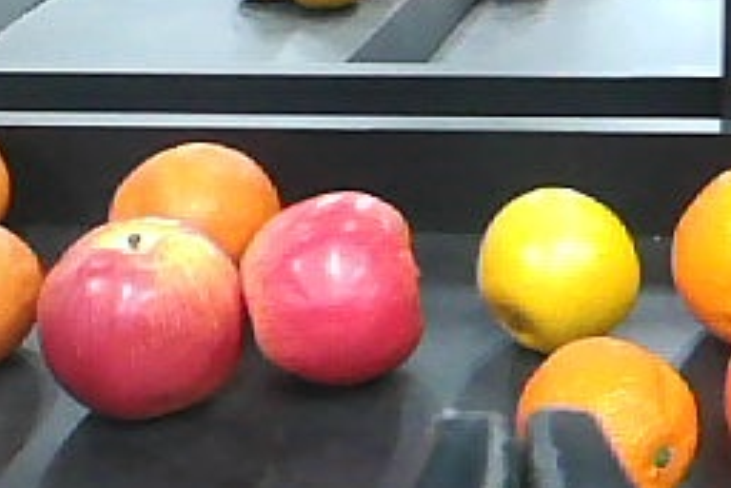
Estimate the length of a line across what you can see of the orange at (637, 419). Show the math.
Physical size ≈ 7.2 cm
Opposite edges: (539, 365), (694, 451)
Apparent size = √((694 - 539)² + (451 - 365)²) = 177 px
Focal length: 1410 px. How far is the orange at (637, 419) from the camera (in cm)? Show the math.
Distance = focal length · physical size / apparent size = 1410 · 7.2 / 177 = 57.4 cm
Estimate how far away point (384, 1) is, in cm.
138.4
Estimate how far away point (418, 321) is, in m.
0.681
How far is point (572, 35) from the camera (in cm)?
124.1
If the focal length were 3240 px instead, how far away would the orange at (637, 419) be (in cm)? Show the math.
Distance = focal length · physical size / apparent size = 3240 · 7.2 / 177 = 131.8 cm
